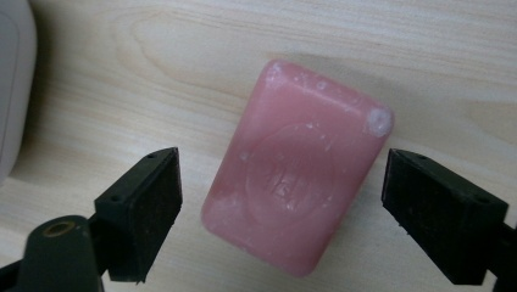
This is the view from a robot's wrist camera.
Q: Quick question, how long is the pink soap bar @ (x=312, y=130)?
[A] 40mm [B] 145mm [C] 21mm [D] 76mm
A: D
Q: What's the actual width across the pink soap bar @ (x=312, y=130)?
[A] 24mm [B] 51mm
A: B
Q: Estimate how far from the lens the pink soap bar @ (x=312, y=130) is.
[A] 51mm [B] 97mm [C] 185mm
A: B
